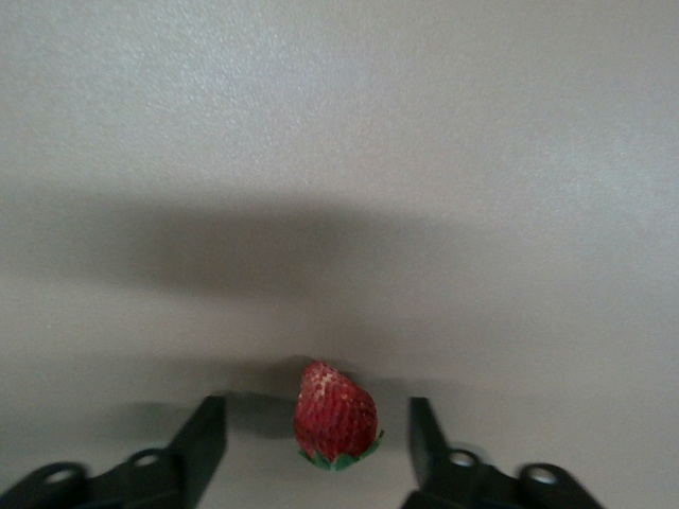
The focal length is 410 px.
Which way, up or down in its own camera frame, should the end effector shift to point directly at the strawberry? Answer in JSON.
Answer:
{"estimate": "up"}
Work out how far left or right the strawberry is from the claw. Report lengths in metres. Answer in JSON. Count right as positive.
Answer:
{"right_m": 0.008}
